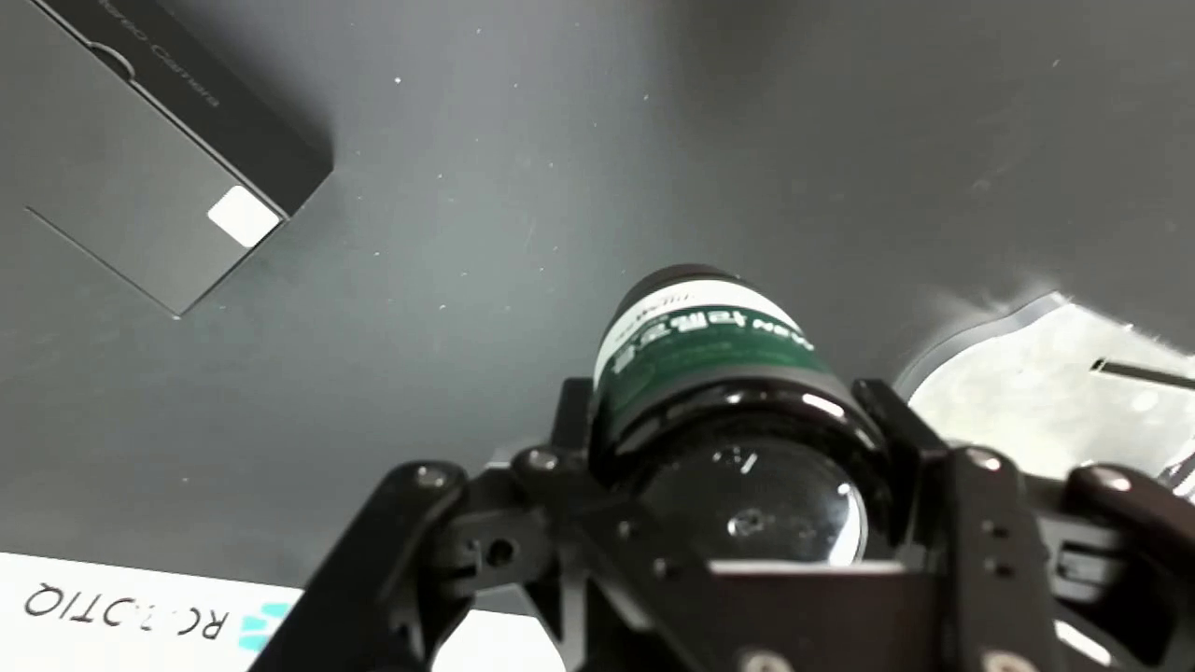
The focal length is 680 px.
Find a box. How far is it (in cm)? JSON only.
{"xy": [160, 166], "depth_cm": 34.8}
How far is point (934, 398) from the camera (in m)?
0.533
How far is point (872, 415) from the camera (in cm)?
14.7
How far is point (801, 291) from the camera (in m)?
0.488
